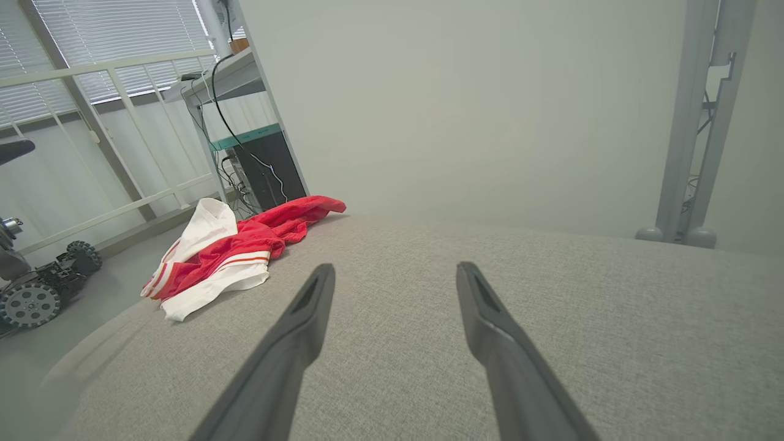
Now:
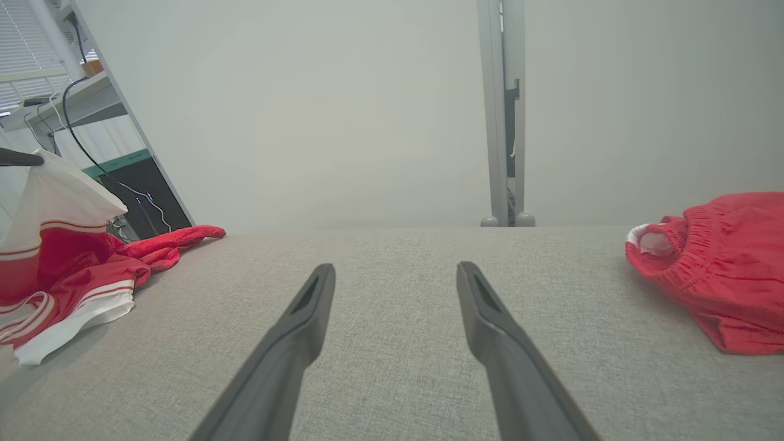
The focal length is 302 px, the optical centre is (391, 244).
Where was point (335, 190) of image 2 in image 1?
[455, 177]
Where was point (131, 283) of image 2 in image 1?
[267, 254]
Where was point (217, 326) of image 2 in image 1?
[356, 321]
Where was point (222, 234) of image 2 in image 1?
[342, 207]
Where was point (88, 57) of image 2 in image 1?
[235, 36]
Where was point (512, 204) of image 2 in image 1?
[687, 215]
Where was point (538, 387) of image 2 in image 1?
on the gripper
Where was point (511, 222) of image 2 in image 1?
[679, 237]
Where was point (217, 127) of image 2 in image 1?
[344, 104]
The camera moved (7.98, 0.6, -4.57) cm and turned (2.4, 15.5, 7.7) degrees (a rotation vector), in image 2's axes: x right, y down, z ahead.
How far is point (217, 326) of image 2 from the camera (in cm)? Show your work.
In image 1: (356, 321)
Lens distortion: small
Corrected for the turn = (356, 321) rotated by (-2.4, -15.5, -7.7) degrees = (280, 350)
Parallax in x = 280 - 217 = 63 px
Pixels from centre = 280 - 391 = -111 px
Depth = (focal length * move right - pixels from centre * move ahead) / parallax = (302 * 7.98 - (-111) * (-4.57)) / 63 = (2409.96 - 507.27) / 63 = 1902.69 / 63 = 30.2 cm
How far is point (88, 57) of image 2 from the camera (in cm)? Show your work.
In image 1: (235, 36)
Lens distortion: too large to triangulate
Depth by eye ~ 93.4 cm
